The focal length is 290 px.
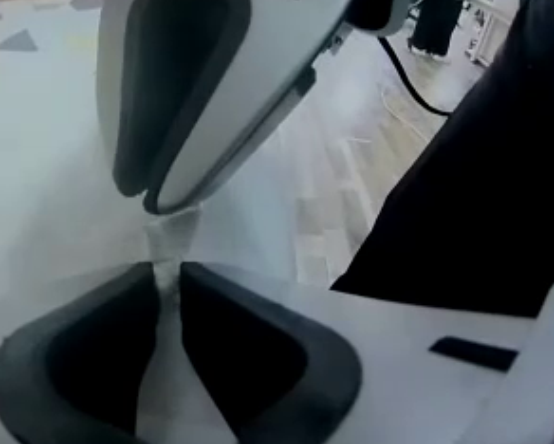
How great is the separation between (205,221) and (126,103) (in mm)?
67

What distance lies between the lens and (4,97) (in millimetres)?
140

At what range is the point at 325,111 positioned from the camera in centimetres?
169.6

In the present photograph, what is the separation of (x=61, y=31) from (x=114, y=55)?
282mm

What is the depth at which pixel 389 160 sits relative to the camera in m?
1.54

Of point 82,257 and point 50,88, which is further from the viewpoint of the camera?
point 50,88

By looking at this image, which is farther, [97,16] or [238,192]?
[97,16]

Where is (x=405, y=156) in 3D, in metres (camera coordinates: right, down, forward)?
(0.701, -0.313, 1.584)

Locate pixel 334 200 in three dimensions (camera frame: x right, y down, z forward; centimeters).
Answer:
(24.6, -8.7, 129.4)

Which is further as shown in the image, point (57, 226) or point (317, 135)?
point (317, 135)

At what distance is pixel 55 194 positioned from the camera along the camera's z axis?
117 mm

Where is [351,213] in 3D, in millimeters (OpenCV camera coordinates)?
(310, -29, 1272)

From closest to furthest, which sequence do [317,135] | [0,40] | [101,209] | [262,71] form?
1. [262,71]
2. [101,209]
3. [0,40]
4. [317,135]

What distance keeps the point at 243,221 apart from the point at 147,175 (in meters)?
0.05

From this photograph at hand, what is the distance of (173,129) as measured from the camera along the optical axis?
0.10 m

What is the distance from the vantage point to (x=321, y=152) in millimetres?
1455

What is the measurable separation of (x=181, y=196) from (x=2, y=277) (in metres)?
0.09

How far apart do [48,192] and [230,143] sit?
0.10 metres

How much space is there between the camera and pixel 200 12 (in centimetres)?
10.5

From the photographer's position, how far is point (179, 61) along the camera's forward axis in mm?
112

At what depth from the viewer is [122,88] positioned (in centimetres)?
9.6

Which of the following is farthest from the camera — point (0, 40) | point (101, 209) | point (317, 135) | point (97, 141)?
point (317, 135)

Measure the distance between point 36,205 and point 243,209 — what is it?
10.6 centimetres
